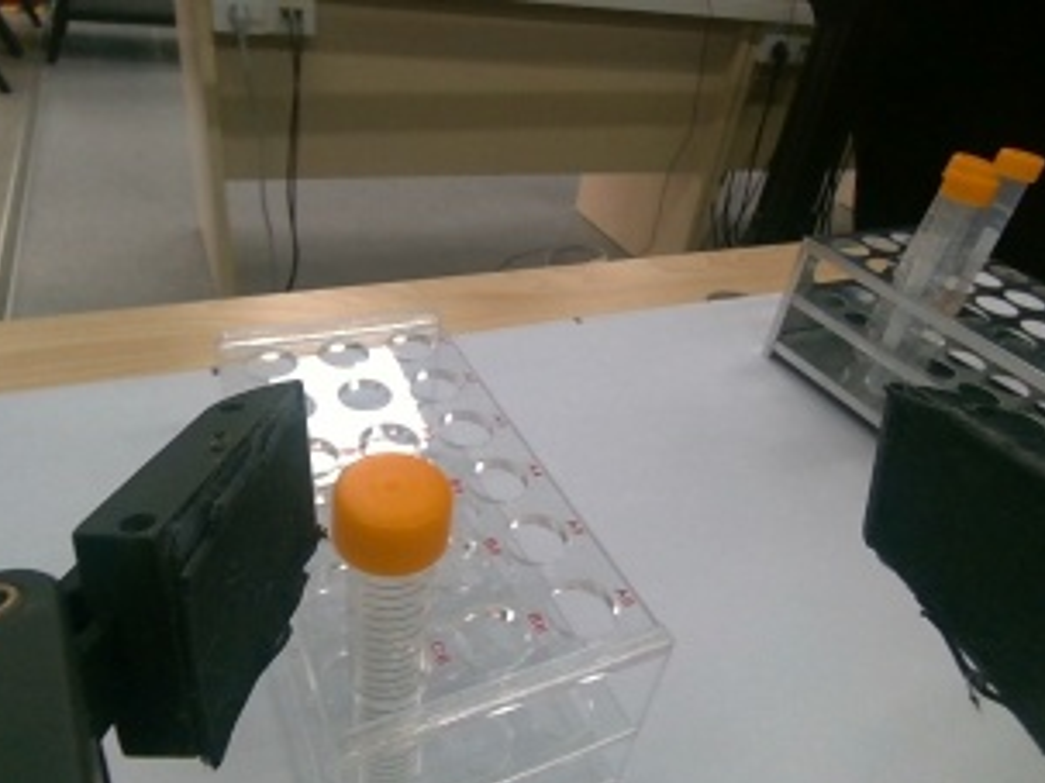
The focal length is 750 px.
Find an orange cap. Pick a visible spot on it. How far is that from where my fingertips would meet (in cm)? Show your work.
Where the fingertips would meet: pixel (579, 426), depth ≈ 11.2 cm
Orange cap: pixel (394, 491), depth ≈ 12.9 cm
Ahead = object depth - fingertip depth = 12.9 - 11.2 = 1.7 cm
Right of the fingertips ≈ -3.0 cm
Down from the fingertips ≈ 1.1 cm
Total distance = sqrt(ahead^2 + right^2 + down^2) = sqrt(1.7^2 + (-3.0)^2 + 1.1^2) = 3.6 cm
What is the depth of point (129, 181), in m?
2.223
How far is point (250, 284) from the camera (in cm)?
169.4
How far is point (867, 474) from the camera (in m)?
0.354
